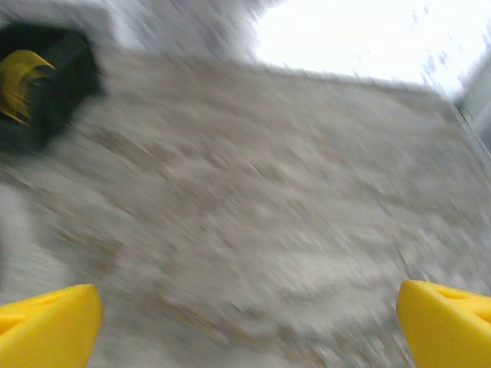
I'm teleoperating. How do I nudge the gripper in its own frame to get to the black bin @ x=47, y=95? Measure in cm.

You'd move 19.8 cm left, 2.6 cm up and 23.5 cm forward.

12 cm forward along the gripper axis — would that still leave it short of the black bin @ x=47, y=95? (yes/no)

yes

